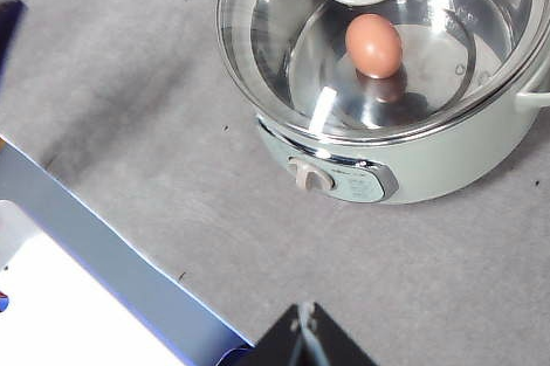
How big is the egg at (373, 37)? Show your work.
Actual span ≈ 5.1 cm
Opposite edges: (373, 14), (373, 77)
Apparent span = 77 − 14 = 63 px
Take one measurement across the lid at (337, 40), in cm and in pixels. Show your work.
Actual span ≈ 23.0 cm
Opposite edges: (219, 40), (543, 40)
Apparent span = 543 − 219 = 324 px
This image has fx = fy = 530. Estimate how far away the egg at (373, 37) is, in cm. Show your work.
Distance = focal length × actual span ÷ apparent span = 530 × 5.1 ÷ 63 = 42.9 cm
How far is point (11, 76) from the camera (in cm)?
64.7
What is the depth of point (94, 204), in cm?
55.5
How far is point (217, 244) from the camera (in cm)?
50.5
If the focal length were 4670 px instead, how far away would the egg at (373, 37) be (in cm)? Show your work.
Distance = focal length × actual span ÷ apparent span = 4670 × 5.1 ÷ 63 = 378.0 cm
